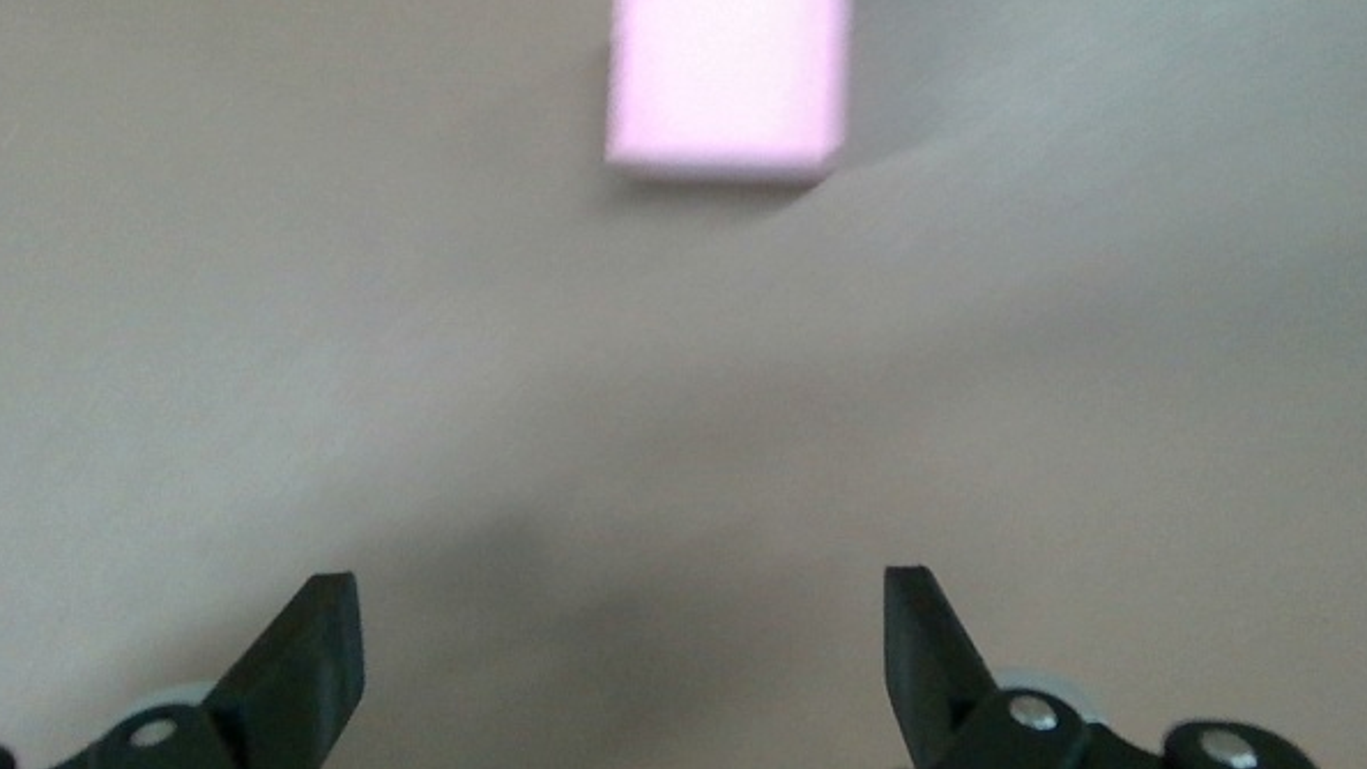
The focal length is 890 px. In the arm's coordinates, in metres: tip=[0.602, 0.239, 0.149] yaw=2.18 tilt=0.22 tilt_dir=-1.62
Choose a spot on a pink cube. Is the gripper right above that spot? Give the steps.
Pink cube: pixel (728, 28)
Spot straight below the gripper: (725, 431)
Gap right in the picture ≈ 0.010 m
Gap up in the picture ≈ 0.126 m
Picture right, in the arm's axes = (cos(yaw), sin(yaw)) = (cos(2.18), sin(2.18)) = (-0.572, 0.820)
Picture up, in the arm's axes = (-sin(yaw), cos(yaw)) = (-0.820, -0.572)
Move = gap right × picture right + gap up × picture up = 0.010 × (-0.572, 0.820) + 0.126 × (-0.820, -0.572) = (-0.109, -0.064) m
New position = tip + move = (0.602, 0.239) + (-0.109, -0.064) = (0.493, 0.175) m
Distance to move = √((-0.109)² + (-0.064)²) = 0.126 m
Lined up (within 0.02 m)? 0.126 ≥ 0.02, so no
